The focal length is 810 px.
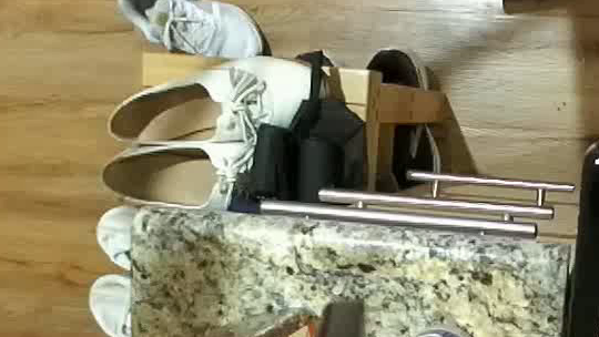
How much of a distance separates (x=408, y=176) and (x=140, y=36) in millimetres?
634

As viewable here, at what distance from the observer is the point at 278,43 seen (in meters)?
1.404

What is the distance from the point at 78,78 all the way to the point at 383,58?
637 mm

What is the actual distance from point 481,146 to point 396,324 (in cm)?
82.5

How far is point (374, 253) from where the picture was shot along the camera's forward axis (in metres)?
0.485

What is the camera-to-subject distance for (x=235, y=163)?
0.871 m

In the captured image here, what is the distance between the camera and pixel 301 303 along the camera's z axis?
50.5 cm

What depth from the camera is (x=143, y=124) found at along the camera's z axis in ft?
3.171

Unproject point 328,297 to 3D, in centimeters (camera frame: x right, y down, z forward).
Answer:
(1.8, 7.9, 49.7)

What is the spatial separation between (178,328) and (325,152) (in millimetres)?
338

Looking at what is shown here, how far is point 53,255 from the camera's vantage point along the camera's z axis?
162.9 centimetres

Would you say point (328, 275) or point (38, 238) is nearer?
point (328, 275)

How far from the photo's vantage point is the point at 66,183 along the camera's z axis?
1606 mm

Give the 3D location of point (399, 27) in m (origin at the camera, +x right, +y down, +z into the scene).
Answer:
(0.161, -0.224, 1.315)

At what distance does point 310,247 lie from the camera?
49.8 centimetres

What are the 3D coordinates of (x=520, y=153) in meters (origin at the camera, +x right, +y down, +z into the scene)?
(0.344, -0.026, 1.242)

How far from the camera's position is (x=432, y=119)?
120.4cm

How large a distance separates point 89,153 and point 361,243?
1.169 meters

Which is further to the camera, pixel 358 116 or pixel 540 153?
pixel 540 153

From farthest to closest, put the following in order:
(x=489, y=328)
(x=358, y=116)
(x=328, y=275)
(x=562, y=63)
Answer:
(x=562, y=63) → (x=358, y=116) → (x=328, y=275) → (x=489, y=328)

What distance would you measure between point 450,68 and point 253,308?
0.846 m

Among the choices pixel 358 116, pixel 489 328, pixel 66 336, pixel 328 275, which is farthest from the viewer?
pixel 66 336
